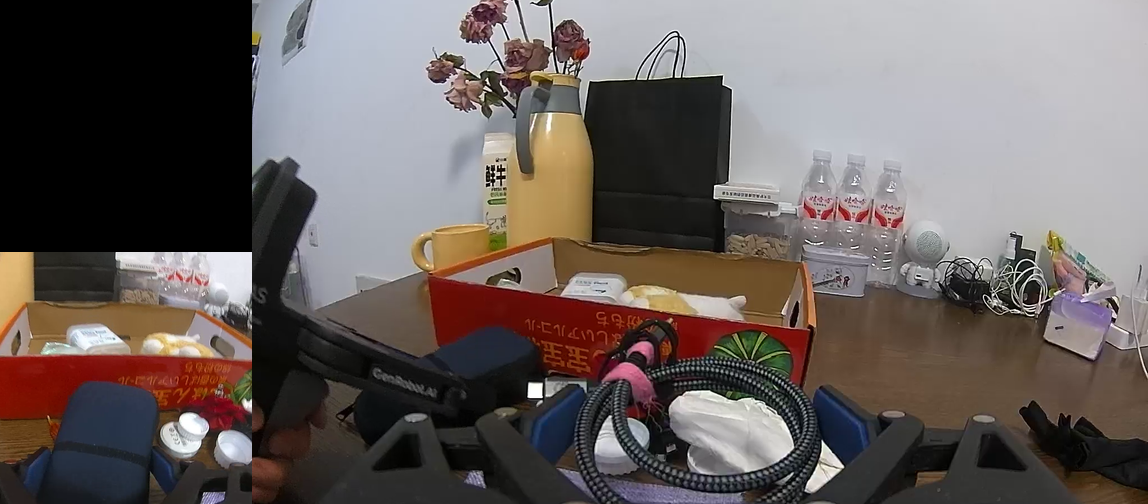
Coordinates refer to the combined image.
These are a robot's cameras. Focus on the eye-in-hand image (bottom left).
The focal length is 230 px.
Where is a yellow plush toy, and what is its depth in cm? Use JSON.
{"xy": [175, 344], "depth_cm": 25.1}
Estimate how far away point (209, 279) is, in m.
0.637
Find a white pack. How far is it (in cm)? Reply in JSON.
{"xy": [96, 338], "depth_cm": 29.2}
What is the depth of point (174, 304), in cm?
54.6
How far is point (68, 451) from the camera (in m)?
0.124
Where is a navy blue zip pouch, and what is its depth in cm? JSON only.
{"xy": [105, 434], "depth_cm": 12.9}
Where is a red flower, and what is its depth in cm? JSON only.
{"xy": [221, 411], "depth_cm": 18.8}
